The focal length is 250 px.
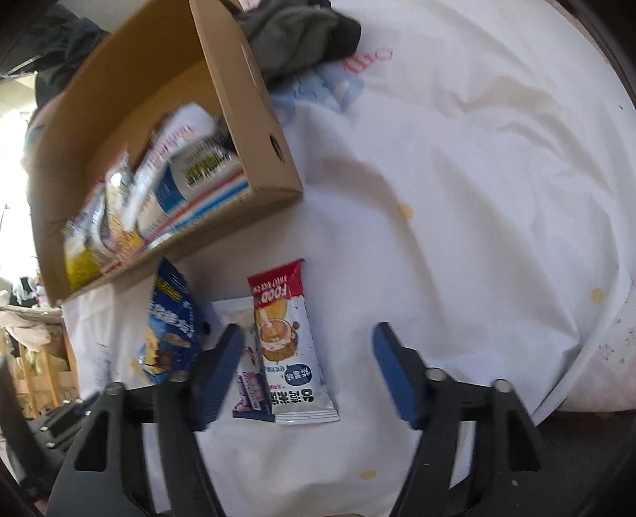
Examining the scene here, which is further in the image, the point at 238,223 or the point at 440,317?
the point at 238,223

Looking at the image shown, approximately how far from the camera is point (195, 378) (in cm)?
7.1

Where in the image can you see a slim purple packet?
(249, 385)

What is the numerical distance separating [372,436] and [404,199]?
0.146 meters

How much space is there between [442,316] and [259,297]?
0.378 feet

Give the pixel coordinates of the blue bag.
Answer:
(171, 325)

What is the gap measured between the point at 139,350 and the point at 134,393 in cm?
18.7

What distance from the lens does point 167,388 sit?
0.206 feet

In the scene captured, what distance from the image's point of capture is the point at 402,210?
133mm

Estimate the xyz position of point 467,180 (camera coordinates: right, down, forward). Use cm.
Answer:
(9.8, -5.2, 12.1)

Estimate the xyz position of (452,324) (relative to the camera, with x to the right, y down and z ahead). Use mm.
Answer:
(84, 34, 121)

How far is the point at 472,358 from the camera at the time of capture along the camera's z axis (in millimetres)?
113

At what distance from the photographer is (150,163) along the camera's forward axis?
0.294 ft

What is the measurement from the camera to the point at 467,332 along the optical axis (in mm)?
117

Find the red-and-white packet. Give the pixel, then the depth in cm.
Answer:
(286, 346), 14.2 cm

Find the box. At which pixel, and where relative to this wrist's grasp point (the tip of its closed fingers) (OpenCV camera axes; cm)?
[247, 103], offset (-3.3, -12.0, -2.4)

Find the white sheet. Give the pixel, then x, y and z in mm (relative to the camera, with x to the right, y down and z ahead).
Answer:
(477, 198), at (102, -40, 118)

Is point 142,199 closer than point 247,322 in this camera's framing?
Yes

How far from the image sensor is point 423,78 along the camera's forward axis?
145 mm

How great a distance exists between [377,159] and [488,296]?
108 millimetres

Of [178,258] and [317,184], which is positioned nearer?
[317,184]

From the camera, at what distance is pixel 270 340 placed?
0.484 feet
